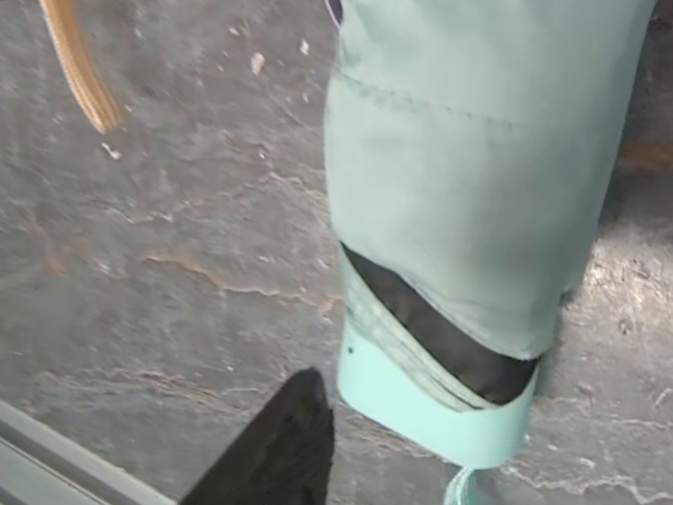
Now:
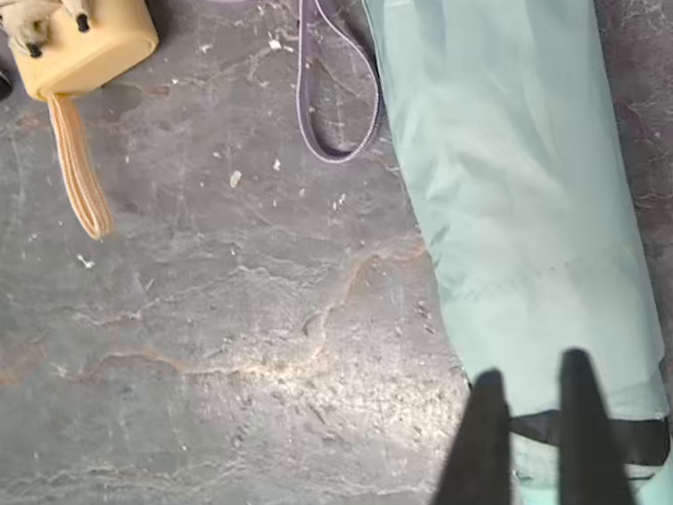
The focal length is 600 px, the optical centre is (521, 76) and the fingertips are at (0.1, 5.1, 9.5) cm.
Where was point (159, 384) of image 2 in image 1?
[198, 297]
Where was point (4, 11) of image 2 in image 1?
out of view
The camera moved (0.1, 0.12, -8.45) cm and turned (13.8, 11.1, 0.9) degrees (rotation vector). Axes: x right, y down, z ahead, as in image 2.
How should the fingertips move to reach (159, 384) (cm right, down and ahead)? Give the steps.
Same point in image 1: (198, 297)
Lens distortion: small
Corrected for the turn = (198, 297) rotated by (-13.8, -11.1, -0.9) degrees = (-32, 542)
Parallax in x = -32 − 159 = -191 px
Pixels from centre = -32 − 521 = -553 px
Depth = (focal length × move right − pixels from centre × move ahead) / parallax = (600 × 0.1 − (-553) × (-8.45)) / (-191) = (60 − 4672.85) / (-191) = -4612.85 / (-191) = 24.2 cm
Right of the camera ≈ -14.7 cm
Down from the camera ≈ 11.6 cm
Offset = (right, down, depth) − fingertips = (-14.7, 11.6, 24.2) − (0.1, 5.1, 9.5) = (-14.8, 6.5, 14.7) cm
If I closed now, would that point be between the fingertips? no
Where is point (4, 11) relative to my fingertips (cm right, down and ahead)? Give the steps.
Same point in image 1: out of view, so can't triangulate
Estimated depth ≈ 23.0 cm
Right of the camera ≈ -19.9 cm
Down from the camera ≈ -2.3 cm
Offset = (right, down, depth) − fingertips = (-19.9, -2.3, 23.0) − (0.1, 5.1, 9.5) = (-20.0, -7.4, 13.5) cm
If I closed now, would that point be between the fingertips? no
